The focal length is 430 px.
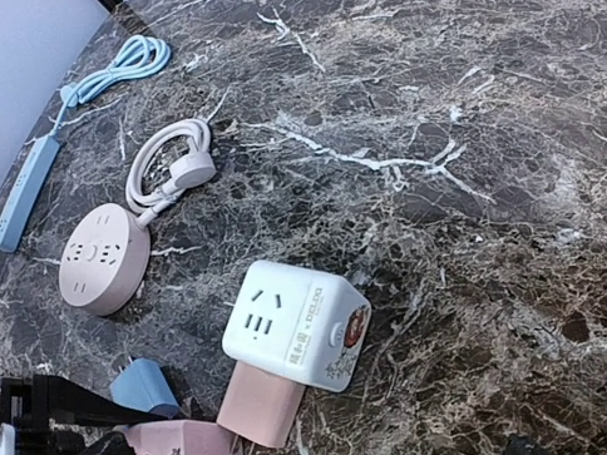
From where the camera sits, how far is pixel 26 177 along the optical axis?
508 millimetres

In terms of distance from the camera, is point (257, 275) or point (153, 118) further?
point (153, 118)

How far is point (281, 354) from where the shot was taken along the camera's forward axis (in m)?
0.202

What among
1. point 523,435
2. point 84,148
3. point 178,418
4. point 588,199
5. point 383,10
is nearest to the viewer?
point 523,435

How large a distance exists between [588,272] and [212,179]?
0.295m

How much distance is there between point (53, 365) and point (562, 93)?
19.69 inches

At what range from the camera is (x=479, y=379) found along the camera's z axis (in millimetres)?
208

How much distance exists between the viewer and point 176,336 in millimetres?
309

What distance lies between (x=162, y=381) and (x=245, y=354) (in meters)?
0.109

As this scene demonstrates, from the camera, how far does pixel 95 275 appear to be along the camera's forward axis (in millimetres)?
338

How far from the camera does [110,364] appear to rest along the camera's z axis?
327 millimetres

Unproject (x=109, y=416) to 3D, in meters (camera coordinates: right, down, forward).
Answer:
(-0.109, 0.104, 0.206)

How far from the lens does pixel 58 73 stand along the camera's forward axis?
0.731 meters

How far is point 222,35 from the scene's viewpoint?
478 millimetres

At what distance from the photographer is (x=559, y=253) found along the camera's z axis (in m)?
0.216

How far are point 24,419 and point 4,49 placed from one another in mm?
749

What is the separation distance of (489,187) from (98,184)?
0.404 meters

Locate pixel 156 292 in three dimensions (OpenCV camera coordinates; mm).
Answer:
(-121, 53, 337)

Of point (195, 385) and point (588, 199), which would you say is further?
point (195, 385)

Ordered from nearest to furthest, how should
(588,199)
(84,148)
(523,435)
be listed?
(523,435) < (588,199) < (84,148)

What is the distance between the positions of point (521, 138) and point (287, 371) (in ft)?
0.685

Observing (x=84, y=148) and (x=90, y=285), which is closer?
(x=90, y=285)

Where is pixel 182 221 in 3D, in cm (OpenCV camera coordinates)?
(-10.4, -0.6, 36.0)
